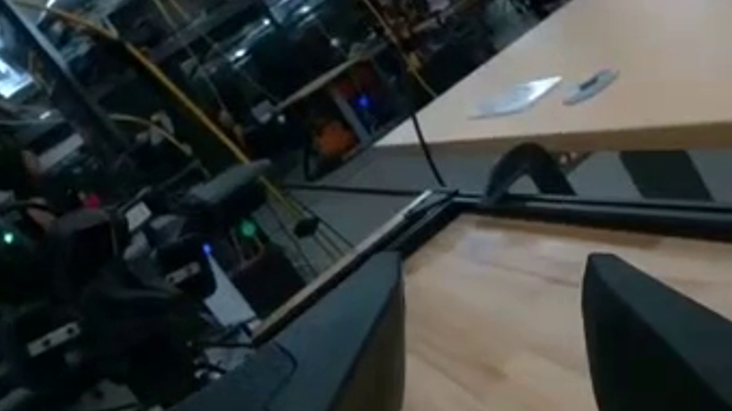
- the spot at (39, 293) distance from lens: 0.613 meters
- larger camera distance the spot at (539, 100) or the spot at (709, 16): The spot at (539, 100)
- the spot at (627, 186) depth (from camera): 0.611 meters
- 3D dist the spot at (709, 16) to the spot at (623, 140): 0.251 meters
